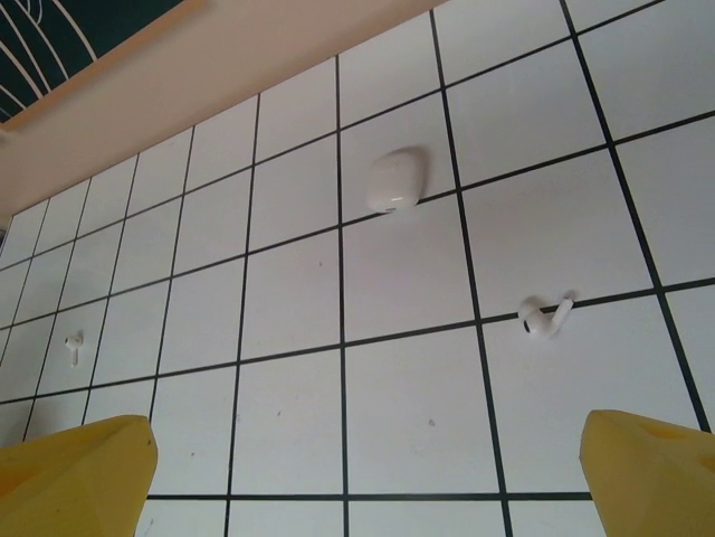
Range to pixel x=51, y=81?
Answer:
0.471 metres
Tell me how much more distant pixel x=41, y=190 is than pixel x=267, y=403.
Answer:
0.306 metres
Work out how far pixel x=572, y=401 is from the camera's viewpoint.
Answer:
0.240 metres
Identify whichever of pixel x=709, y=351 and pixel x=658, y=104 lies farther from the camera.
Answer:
Pixel x=658, y=104
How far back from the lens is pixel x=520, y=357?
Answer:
0.261 metres
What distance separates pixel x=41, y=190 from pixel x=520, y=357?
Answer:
0.699 metres
